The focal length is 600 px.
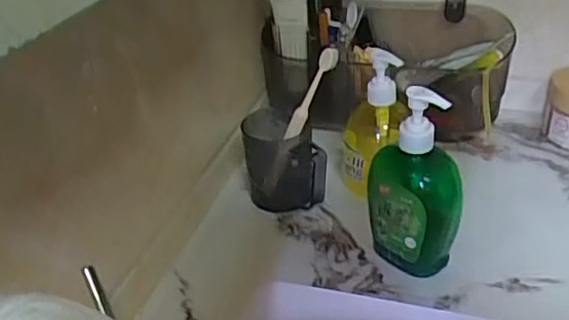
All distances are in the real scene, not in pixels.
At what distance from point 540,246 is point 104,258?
18.03 inches

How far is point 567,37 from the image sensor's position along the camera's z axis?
33.00 inches

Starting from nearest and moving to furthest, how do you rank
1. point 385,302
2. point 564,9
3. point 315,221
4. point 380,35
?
point 385,302, point 315,221, point 564,9, point 380,35

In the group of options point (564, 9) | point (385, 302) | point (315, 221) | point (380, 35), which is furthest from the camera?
point (380, 35)

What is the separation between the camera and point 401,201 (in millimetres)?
549

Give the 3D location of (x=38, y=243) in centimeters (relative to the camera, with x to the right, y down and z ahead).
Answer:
(-27.3, 9.3, 66.9)

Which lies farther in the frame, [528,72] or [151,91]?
[528,72]

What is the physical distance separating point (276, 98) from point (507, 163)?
32.6 centimetres

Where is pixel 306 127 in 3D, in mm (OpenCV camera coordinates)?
(25, -37, 687)

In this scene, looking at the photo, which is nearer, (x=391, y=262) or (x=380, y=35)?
(x=391, y=262)

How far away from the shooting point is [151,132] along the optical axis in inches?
27.83

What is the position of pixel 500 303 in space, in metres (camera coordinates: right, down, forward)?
(0.201, 0.133, 0.560)

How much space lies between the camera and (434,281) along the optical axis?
58.2 cm

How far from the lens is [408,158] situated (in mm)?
539

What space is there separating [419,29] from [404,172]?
0.381m

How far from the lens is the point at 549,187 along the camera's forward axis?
70.1 cm

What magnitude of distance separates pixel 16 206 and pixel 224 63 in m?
0.305

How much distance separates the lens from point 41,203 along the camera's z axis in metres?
0.668

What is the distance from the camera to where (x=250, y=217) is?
0.685 meters

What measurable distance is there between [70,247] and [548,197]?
0.541 m

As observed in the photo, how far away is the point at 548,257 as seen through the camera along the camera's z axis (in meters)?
0.606

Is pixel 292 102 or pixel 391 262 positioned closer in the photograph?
pixel 391 262

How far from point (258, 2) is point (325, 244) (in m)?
0.374
